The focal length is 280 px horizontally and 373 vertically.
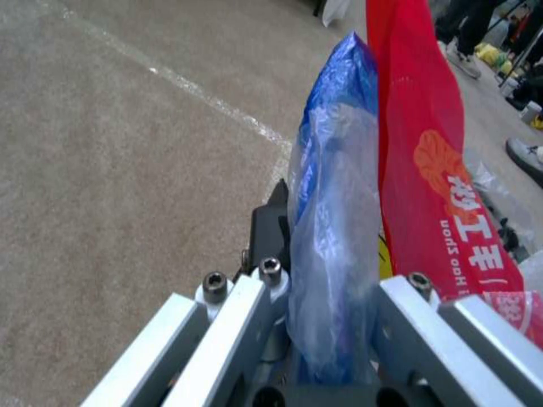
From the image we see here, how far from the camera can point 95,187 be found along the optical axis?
46.6 cm

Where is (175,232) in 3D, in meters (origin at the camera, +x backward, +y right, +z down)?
(-0.473, -0.165, 0.038)

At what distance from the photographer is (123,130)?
1.832 feet

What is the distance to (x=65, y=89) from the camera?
0.567 metres

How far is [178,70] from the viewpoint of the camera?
747mm

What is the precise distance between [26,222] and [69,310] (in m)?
0.132

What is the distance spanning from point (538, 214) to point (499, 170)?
190 mm

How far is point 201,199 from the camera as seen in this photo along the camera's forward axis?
1.739ft

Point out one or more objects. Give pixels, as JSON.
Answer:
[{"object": "red wrapper", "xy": [435, 170]}, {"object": "clear bag liner", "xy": [334, 237]}]

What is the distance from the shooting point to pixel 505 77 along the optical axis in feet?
7.816

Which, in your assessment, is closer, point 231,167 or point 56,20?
point 231,167

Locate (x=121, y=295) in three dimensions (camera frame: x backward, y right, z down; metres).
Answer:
(-0.388, -0.212, 0.099)

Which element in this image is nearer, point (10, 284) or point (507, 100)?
point (10, 284)

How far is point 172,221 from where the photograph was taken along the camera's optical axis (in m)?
0.483

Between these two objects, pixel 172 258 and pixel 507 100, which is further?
pixel 507 100

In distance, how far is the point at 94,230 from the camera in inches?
16.72

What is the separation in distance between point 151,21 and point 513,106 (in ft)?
7.851

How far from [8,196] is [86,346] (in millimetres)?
226
